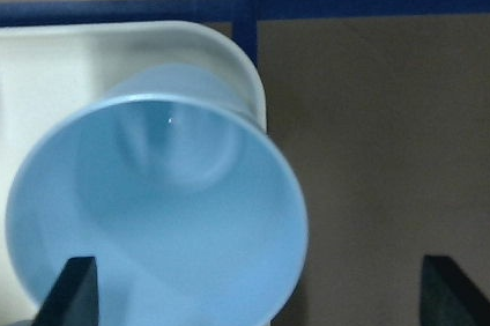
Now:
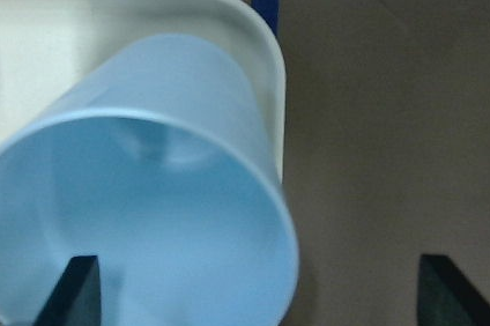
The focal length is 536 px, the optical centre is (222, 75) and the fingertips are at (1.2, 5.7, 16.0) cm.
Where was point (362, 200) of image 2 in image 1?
[350, 211]
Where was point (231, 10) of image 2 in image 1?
[212, 42]
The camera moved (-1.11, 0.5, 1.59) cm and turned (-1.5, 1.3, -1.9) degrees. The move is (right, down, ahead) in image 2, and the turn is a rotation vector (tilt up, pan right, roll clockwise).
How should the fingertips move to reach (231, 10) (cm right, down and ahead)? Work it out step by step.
Match in image 1: (212, 42)
Lens distortion: small
Corrected for the turn = (212, 42) rotated by (1.5, -1.3, 1.9) degrees = (201, 27)
Shift in x = 201 - 231 = -30 px
Pixels from centre = 201 - 222 = -21 px
Depth = (focal length * move right - pixels from centre * move ahead) / shift = (536 * (-1.11) - (-21) * 1.59) / (-30) = (-594.96 - (-33.39)) / (-30) = -561.57 / (-30) = 18.7 cm
Right of the camera = (x - centre x) * depth / focal length = (231 - 222) * 18.7 / 536 = 0.3 cm
Down from the camera = (y - centre y) * depth / focal length = (10 - 75) * 18.7 / 536 = -2.3 cm
Offset = (right, down, depth) - fingertips = (0.3, -2.3, 18.7) - (1.2, 5.7, 16.0) = (-0.9, -8.0, 2.7) cm
Is that point where the fingertips would close? no
